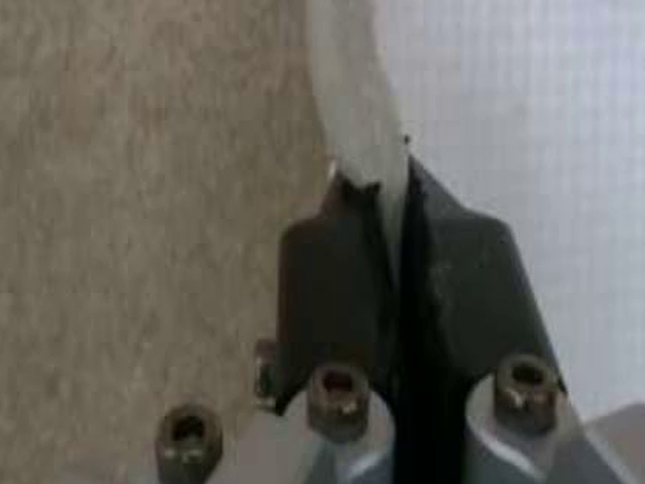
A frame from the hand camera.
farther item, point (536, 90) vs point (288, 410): point (536, 90)
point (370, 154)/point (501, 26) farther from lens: point (501, 26)
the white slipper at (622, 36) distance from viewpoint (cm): 16
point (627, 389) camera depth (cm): 16
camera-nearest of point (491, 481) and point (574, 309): point (491, 481)
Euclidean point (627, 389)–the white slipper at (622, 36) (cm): 6
